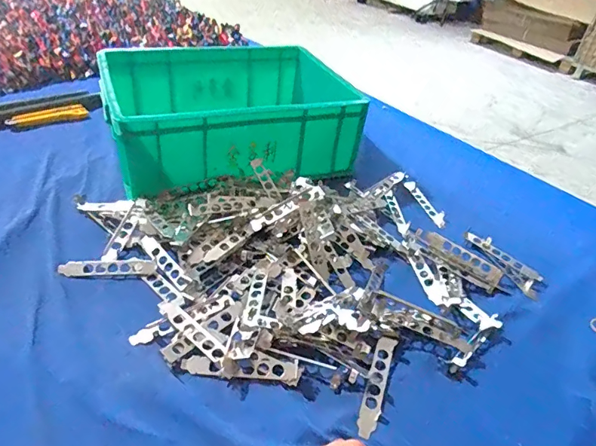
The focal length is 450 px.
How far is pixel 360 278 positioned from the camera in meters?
0.611

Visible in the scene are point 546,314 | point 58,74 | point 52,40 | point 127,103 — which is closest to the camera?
point 546,314

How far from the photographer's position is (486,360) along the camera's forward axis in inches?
20.27

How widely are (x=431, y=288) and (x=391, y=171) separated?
1.017 feet

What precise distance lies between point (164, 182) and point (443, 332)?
1.523 ft

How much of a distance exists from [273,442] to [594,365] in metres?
0.383

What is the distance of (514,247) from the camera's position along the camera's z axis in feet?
2.324

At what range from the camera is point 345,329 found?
51.7cm

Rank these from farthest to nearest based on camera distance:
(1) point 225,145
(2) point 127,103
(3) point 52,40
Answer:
(3) point 52,40 > (2) point 127,103 > (1) point 225,145

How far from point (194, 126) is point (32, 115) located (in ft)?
1.476

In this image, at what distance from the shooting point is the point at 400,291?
0.601 m

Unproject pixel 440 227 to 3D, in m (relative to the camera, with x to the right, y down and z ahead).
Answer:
(0.234, 0.007, 0.732)

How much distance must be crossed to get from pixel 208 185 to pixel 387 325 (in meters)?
0.358

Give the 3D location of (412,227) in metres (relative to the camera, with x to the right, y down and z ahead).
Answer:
(0.180, 0.008, 0.705)

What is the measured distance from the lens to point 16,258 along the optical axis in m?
0.579

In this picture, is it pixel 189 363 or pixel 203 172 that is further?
pixel 203 172

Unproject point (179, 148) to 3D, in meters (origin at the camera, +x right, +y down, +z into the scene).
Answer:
(-0.179, -0.112, 0.672)

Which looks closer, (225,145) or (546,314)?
(546,314)

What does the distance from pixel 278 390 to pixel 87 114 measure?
749 mm

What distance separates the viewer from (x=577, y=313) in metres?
0.588

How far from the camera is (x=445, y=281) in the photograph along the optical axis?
0.598 metres

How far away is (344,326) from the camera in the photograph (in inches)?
20.40

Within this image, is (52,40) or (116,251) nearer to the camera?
(116,251)
